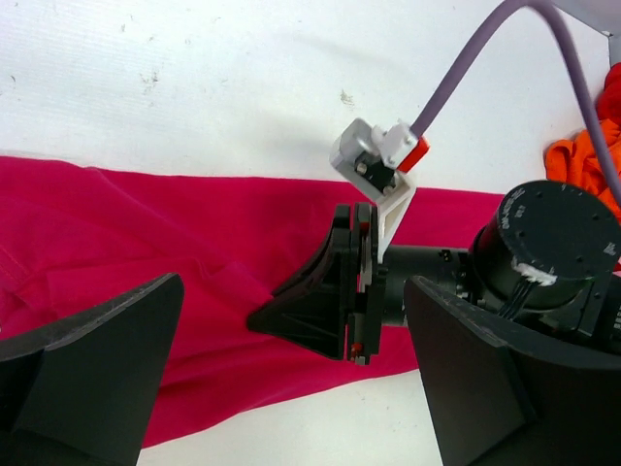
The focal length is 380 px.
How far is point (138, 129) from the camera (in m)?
0.302
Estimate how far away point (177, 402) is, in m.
0.285
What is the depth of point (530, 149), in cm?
56.5
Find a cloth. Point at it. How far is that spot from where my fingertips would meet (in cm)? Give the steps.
Where the fingertips would meet: pixel (292, 282), depth ≈ 14.9 cm
Cloth: pixel (87, 233), depth ≈ 26.3 cm
Forward = object depth - fingertip depth = 26.3 - 14.9 = 11.4 cm
Right of the fingertips ≈ -14.7 cm
Down from the fingertips ≈ -2.1 cm
Total distance = √(forward² + right² + down²) = √(11.4² + (-14.7)² + (-2.1)²) = 18.7 cm
